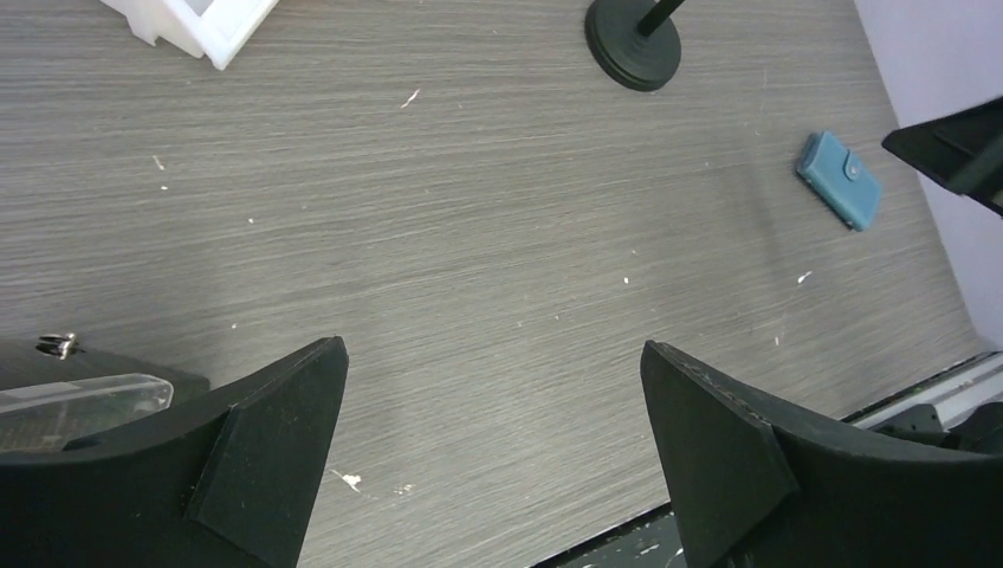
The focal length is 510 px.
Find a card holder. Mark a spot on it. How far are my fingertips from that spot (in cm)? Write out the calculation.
Where the fingertips would meet: pixel (490, 348), depth ~ 14.9 cm
Card holder: pixel (834, 172), depth ~ 57.8 cm
Forward = object depth - fingertip depth = 57.8 - 14.9 = 42.9 cm
Right of the fingertips ~ 38.3 cm
Down from the fingertips ~ -14.8 cm
Total distance = sqrt(forward**2 + right**2 + down**2) = sqrt(42.9**2 + 38.3**2 + (-14.8)**2) = 59.4 cm
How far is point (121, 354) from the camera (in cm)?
30.5
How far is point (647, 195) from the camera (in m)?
0.488
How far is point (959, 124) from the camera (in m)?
0.349
